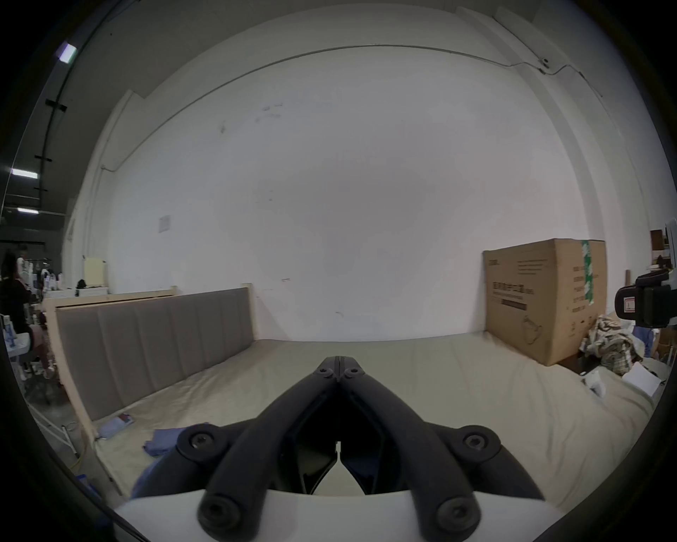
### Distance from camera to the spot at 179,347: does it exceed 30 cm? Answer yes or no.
yes

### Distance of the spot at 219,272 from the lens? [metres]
I'd estimate 1.344 m.

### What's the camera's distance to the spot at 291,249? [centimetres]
About 124.2 cm from the camera.

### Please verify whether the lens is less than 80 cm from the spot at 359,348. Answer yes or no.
no

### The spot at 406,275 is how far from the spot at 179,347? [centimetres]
Approximately 120.6 cm.

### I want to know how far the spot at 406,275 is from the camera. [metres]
Somewhere near 1.121 m.

